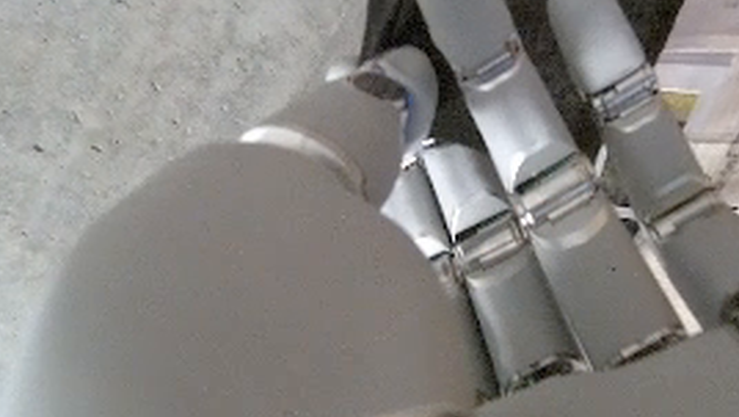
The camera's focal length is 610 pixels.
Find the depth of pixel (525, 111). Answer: 11.4 cm
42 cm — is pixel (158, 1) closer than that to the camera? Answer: no
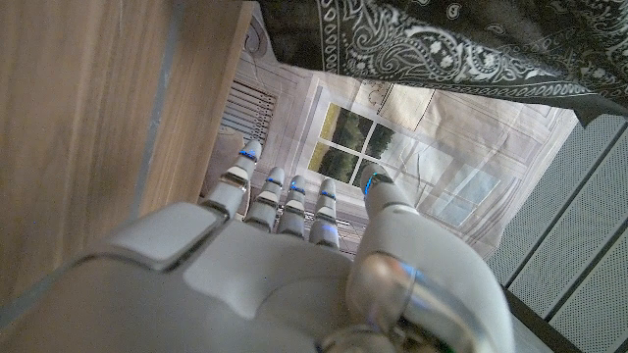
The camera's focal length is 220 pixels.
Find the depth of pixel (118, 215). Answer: 22.4 cm
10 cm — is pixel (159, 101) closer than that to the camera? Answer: no
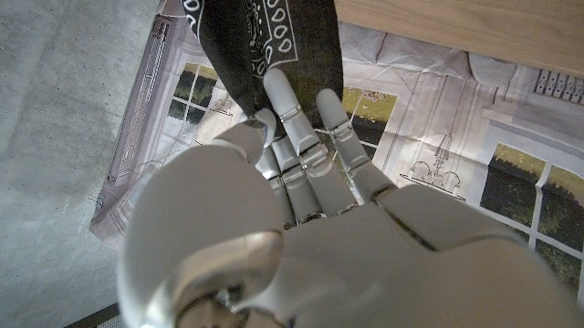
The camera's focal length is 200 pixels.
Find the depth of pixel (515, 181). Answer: 36.3 cm
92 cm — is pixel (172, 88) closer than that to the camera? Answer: yes
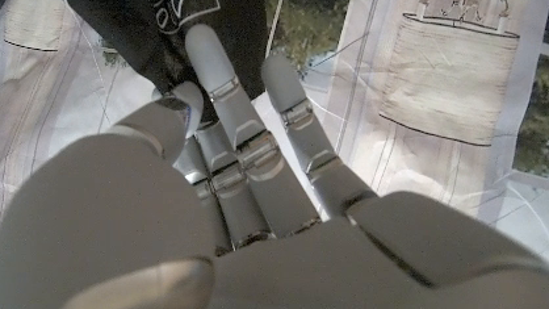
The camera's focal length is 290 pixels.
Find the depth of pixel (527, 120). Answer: 34.8 cm
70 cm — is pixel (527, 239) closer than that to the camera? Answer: yes
